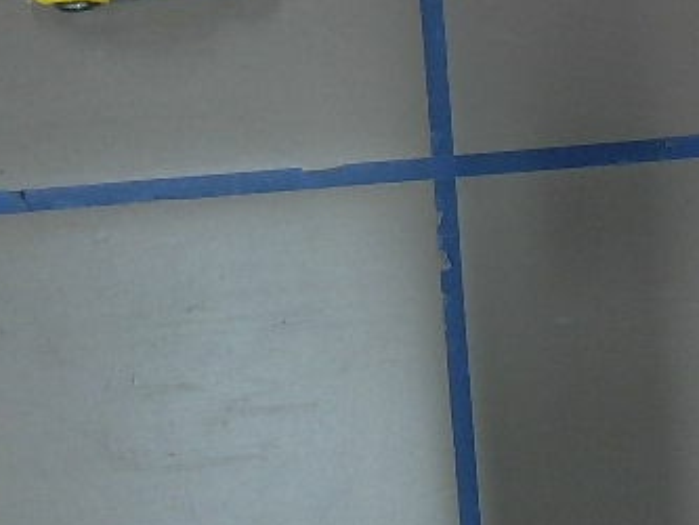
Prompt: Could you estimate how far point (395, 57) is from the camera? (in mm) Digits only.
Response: 440

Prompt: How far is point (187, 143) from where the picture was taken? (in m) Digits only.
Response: 0.452

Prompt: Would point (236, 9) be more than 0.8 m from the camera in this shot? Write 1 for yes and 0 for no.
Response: 0

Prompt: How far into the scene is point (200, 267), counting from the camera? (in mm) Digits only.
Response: 457

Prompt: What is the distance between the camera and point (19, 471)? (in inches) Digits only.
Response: 18.7

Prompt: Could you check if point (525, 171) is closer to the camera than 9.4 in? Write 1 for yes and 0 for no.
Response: 0

